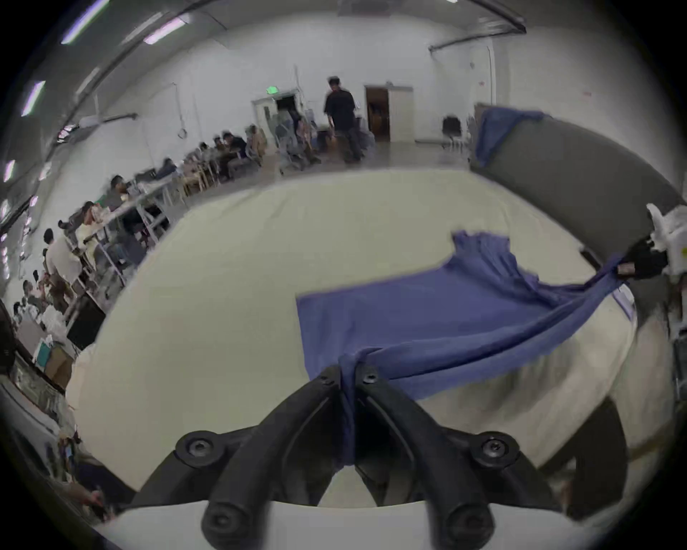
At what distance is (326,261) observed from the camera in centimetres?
51.9

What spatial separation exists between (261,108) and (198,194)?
3.577m

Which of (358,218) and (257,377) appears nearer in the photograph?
(257,377)

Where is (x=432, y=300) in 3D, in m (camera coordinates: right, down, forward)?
(0.175, 0.049, 0.378)

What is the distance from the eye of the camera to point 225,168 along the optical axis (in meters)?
3.695

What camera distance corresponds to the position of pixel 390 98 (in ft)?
16.058

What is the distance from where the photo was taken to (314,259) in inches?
20.83

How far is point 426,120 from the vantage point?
17.850 feet

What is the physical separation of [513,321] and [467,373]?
16.1 cm

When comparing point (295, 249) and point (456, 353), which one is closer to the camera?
point (456, 353)

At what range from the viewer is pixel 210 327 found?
0.387 metres

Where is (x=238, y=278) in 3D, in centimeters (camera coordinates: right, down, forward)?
(-28.4, 0.7, 50.3)

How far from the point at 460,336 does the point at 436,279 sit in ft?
0.520

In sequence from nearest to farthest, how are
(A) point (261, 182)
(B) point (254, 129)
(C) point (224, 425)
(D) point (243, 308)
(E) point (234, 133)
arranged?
(C) point (224, 425)
(D) point (243, 308)
(A) point (261, 182)
(B) point (254, 129)
(E) point (234, 133)

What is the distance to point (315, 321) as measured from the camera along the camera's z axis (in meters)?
0.381

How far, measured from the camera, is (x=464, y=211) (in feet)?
2.211

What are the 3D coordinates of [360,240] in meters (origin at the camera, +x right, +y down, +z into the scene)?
(0.047, -0.102, 0.579)

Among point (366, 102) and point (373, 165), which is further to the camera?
point (366, 102)

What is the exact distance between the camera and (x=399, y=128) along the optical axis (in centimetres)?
566.8

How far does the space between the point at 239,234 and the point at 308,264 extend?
36.7 centimetres

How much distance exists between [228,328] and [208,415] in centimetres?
19.0

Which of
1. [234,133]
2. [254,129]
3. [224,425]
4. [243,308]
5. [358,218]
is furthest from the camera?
[234,133]

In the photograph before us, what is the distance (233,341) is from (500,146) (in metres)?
1.501
